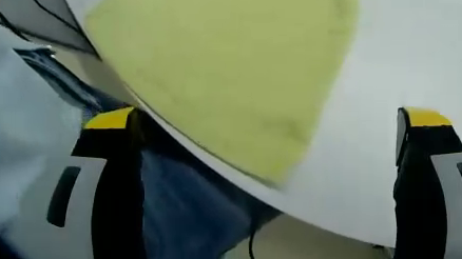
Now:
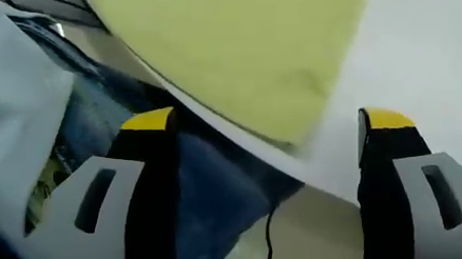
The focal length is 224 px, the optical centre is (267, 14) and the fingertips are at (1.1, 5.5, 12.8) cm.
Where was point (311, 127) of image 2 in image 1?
[291, 168]
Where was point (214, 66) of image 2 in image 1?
[202, 106]
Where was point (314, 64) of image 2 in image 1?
[297, 112]
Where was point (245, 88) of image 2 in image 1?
[231, 130]
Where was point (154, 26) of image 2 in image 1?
[145, 61]
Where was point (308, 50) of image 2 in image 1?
[291, 99]
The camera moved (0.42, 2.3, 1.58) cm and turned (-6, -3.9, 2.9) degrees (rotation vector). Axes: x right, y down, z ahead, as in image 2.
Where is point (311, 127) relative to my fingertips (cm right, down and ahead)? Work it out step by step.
Match in image 1: (291, 168)
Lens distortion: too large to triangulate
Depth by eye ≈ 12.9 cm
Right of the camera ≈ 2.8 cm
Down from the camera ≈ 7.3 cm
From the fingertips = (right, down, depth) - fingertips = (2.8, 7.3, 12.9) - (1.1, 5.5, 12.8) = (1.7, 1.8, 0.1) cm
Would the fingertips close on that exact spot? maybe
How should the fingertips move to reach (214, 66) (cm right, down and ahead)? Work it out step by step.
Match in image 1: (202, 106)
Lens distortion: too large to triangulate
Depth by eye ≈ 17.1 cm
Right of the camera ≈ -4.2 cm
Down from the camera ≈ 4.2 cm
From the fingertips = (right, down, depth) - fingertips = (-4.2, 4.2, 17.1) - (1.1, 5.5, 12.8) = (-5.3, -1.3, 4.3) cm
Would the fingertips close on that exact spot? no
